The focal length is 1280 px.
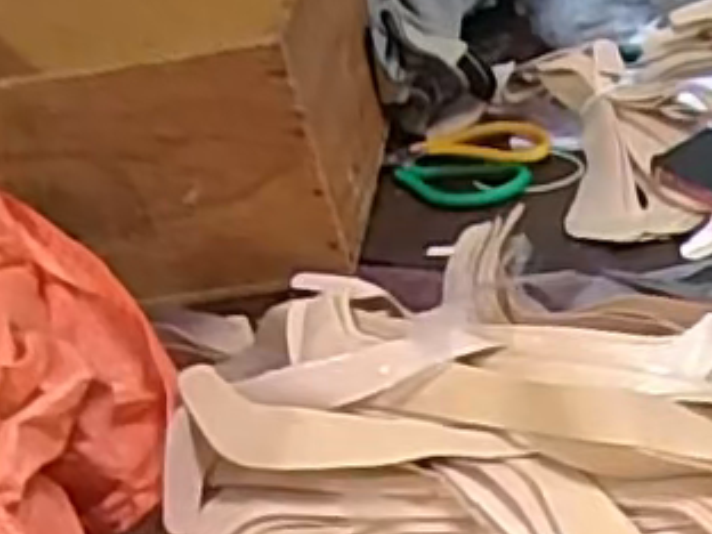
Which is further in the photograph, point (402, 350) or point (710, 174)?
point (710, 174)

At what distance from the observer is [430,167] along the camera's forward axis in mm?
952

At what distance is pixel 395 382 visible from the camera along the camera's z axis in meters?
0.656

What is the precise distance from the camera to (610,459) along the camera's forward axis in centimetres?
58.0

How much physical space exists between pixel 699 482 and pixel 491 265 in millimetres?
237

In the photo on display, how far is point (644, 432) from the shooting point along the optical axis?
1.863 ft

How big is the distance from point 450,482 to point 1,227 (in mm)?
273

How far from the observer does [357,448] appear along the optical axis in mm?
614

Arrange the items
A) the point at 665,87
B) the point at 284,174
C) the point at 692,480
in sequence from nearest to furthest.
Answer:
the point at 692,480 < the point at 284,174 < the point at 665,87

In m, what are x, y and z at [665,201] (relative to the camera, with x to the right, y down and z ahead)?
(0.202, -0.043, 0.827)

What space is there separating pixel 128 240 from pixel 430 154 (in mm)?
237

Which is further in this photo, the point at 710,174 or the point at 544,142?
the point at 544,142

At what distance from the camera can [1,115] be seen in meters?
0.816

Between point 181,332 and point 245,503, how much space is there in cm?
18.2

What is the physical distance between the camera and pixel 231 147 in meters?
0.803

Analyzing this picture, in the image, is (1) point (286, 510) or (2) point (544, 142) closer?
(1) point (286, 510)

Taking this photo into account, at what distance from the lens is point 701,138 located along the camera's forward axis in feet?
2.854

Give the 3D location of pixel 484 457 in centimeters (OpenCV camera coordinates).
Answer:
(6.1, 9.0, 60.7)

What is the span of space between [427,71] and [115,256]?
11.33 inches

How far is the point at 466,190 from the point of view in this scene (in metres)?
0.918

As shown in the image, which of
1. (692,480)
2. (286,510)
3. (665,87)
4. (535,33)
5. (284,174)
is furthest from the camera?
(535,33)

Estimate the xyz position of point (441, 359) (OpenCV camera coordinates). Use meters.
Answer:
(0.043, 0.046, 0.648)

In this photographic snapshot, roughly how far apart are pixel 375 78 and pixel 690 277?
0.341 metres
